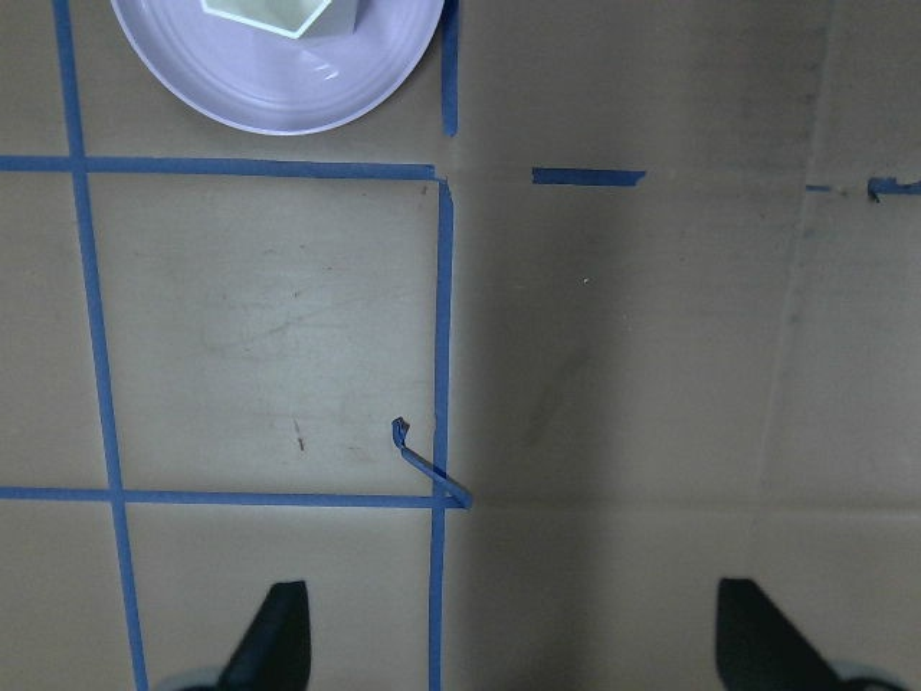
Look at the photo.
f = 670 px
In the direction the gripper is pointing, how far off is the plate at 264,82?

roughly 27.4 centimetres

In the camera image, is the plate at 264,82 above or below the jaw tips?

above

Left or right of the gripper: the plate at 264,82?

left

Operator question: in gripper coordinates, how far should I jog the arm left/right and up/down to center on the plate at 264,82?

left by 13.7 centimetres and up by 19.5 centimetres

